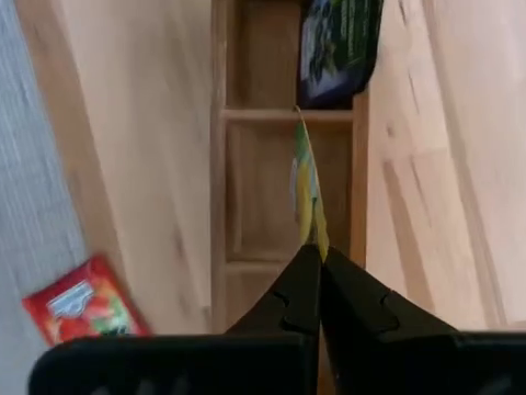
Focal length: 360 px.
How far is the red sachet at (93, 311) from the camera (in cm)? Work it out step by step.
Actual size ~ 6.2 cm
Opposite edges: (46, 339), (123, 294)
Apparent size = sqrt((123 - 46)**2 + (339 - 294)**2) = 89 px
Depth = focal length * actual size / apparent size = 360 * 6.2 / 89 = 25.1 cm
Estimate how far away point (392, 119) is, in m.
0.219
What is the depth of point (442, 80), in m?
0.216
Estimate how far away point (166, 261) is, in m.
0.233
